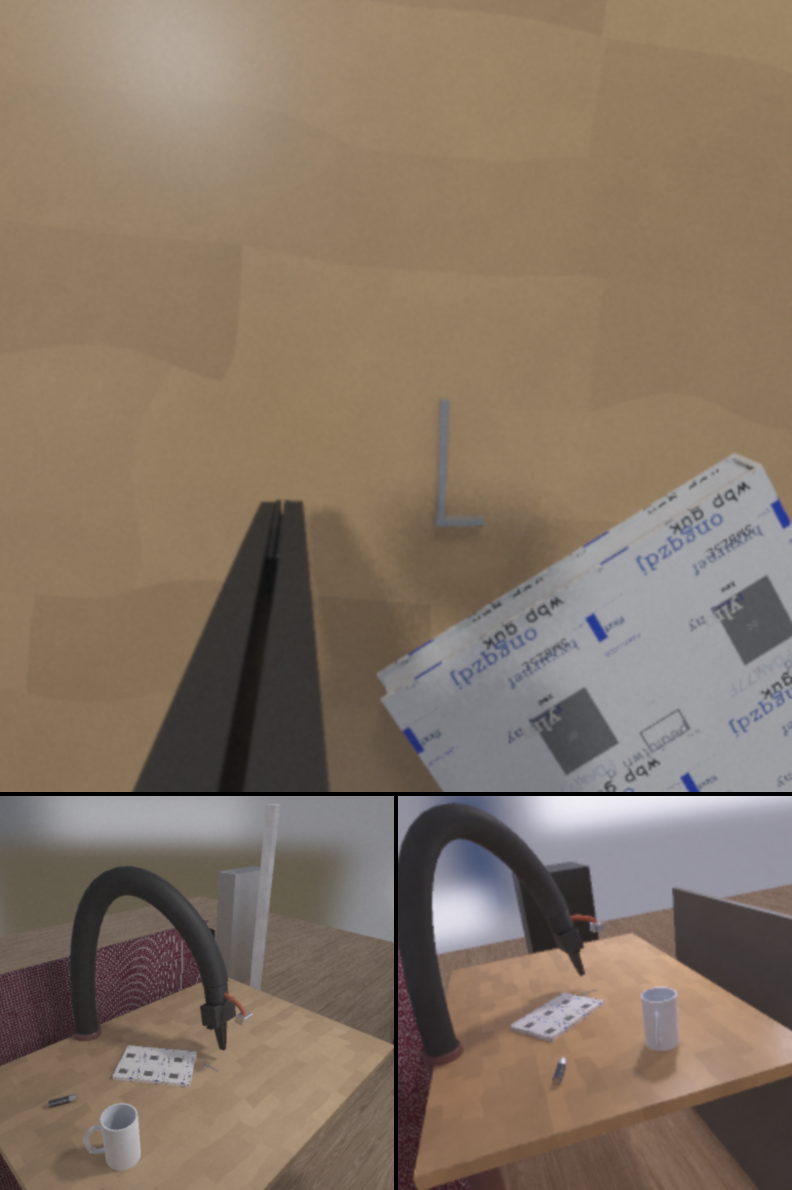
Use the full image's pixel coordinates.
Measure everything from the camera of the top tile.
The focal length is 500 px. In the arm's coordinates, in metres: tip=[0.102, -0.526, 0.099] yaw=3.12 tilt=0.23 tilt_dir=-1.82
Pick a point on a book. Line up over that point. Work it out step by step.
Book: pixel (644, 683)
Going straight down, the gripper lands at: (289, 468)
Offset right in the picture ≈ 0.116 m
Offset up in the picture ≈ -0.073 m
Picture right, in the arm's axes = (cos(yaw), sin(yaw)) = (cos(3.12), sin(3.12)) = (-1.000, 0.022)
Picture up, in the arm's axes = (-sin(yaw), cos(yaw)) = (-0.022, -1.000)
Move = offset right × picture right + offset up × picture up = 0.116 × (-1.000, 0.022) + (-0.073) × (-0.022, -1.000) = (-0.114, 0.076) m
Target = tip + move = (0.102, -0.526) + (-0.114, 0.076) = (-0.012, -0.450) m
Distance to move = √((-0.114)² + 0.076²) = 0.137 m
Lined up before the move (within 0.02 m)? 0.137 ≥ 0.02, so no
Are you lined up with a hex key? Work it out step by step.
Hex key: pixel (442, 475)
Going straight down, the gripper lands at: (289, 468)
Offset right in the picture ≈ 0.049 m
Offset up in the picture ≈ -0.003 m
Picture right, in the arm's axes = (cos(yaw), sin(yaw)) = (cos(3.12), sin(3.12)) = (-1.000, 0.022)
Picture up, in the arm's axes = (-sin(yaw), cos(yaw)) = (-0.022, -1.000)
Move = offset right × picture right + offset up × picture up = 0.049 × (-1.000, 0.022) + (-0.003) × (-0.022, -1.000) = (-0.049, 0.004) m
Target = tip + move = (0.102, -0.526) + (-0.049, 0.004) = (0.053, -0.522) m
Distance to move = √((-0.049)² + 0.004²) = 0.049 m
Lined up (within 0.02 m)? 0.049 ≥ 0.02, so no
